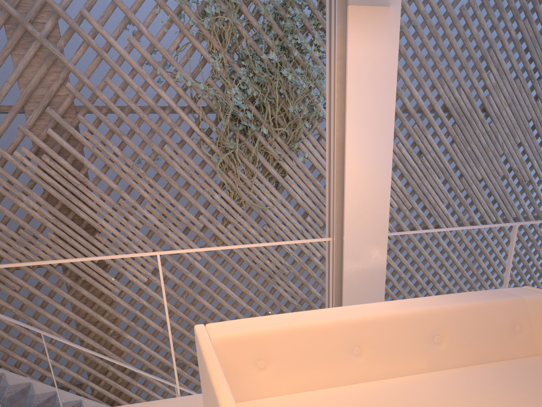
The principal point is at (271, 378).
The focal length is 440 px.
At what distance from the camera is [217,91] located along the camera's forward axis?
8.06ft

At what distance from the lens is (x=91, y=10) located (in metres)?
3.28

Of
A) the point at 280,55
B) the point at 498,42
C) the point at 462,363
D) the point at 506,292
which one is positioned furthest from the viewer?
the point at 498,42

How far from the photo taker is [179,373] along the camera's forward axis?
3.06 metres

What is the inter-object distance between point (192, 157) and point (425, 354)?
2.12 meters

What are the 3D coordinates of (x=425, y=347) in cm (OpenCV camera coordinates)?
(39, -8, 110)

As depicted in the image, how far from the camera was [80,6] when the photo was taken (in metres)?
3.25

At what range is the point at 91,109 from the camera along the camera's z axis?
7.49 feet

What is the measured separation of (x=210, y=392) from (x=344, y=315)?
0.44 metres

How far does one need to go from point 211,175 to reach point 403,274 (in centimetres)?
159

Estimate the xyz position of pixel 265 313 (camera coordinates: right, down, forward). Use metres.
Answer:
(-0.04, -0.47, 3.13)

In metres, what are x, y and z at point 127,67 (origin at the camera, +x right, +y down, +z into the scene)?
(-1.14, -2.48, 3.46)

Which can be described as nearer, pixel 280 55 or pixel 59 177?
pixel 59 177

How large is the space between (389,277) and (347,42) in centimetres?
226

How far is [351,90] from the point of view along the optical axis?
1.20m

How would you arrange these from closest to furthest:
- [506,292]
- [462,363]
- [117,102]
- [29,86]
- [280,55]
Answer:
[462,363], [506,292], [29,86], [280,55], [117,102]

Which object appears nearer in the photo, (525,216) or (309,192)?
(309,192)

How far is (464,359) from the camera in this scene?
1.13 m

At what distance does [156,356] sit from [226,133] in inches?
56.3

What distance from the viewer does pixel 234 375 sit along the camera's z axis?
3.29 feet

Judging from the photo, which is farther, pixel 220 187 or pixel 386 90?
pixel 220 187

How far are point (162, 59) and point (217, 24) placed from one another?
34 centimetres

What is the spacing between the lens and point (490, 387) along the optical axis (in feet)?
3.22
